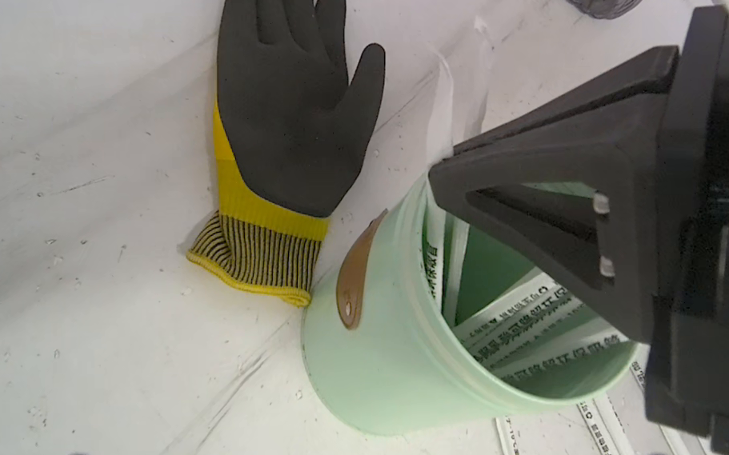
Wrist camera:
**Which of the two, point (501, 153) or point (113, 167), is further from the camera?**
Point (113, 167)

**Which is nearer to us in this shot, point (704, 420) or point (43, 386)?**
Point (704, 420)

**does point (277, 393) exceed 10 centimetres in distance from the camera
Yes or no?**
Yes

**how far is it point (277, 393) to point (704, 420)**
22.9 centimetres

